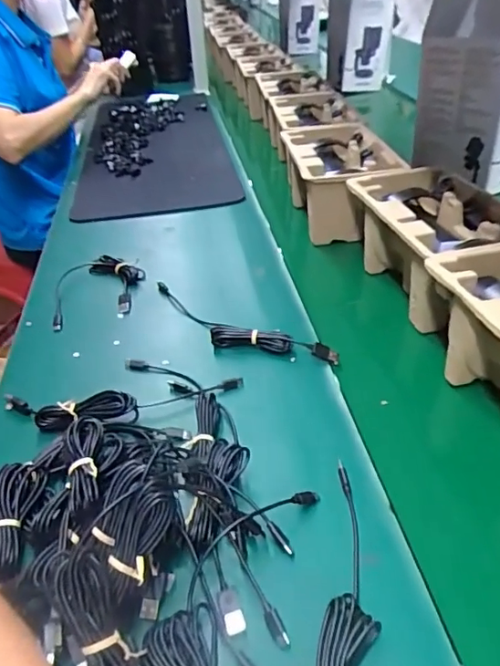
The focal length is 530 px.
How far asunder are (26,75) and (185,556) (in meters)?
1.05

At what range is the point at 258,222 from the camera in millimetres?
814

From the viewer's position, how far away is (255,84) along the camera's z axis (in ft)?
4.14

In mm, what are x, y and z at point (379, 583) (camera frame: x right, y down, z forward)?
(91, 177, 376)

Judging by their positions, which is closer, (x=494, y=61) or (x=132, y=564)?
(x=132, y=564)

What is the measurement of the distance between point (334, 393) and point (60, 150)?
967mm

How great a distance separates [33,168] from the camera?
119.4 centimetres

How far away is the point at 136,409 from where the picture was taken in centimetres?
50.2

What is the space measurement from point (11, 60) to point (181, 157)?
378 mm

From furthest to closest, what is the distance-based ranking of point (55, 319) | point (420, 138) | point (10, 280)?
point (10, 280)
point (420, 138)
point (55, 319)

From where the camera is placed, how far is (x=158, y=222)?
872 millimetres

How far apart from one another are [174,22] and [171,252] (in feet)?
3.61

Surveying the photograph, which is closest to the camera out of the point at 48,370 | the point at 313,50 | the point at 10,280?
the point at 48,370

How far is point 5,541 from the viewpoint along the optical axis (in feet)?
1.27

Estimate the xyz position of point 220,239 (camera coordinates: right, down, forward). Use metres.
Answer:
(-0.045, -0.141, 0.798)

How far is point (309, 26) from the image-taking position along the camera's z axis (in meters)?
1.95

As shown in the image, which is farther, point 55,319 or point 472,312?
point 55,319

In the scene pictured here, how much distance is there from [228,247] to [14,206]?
683 mm

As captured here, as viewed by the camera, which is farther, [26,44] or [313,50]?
[313,50]

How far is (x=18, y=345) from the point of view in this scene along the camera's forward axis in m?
0.60

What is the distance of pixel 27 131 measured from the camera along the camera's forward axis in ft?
3.40

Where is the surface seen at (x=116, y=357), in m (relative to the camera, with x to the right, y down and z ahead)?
(-0.149, 0.027, 0.590)

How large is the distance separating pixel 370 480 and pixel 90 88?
1.04 m
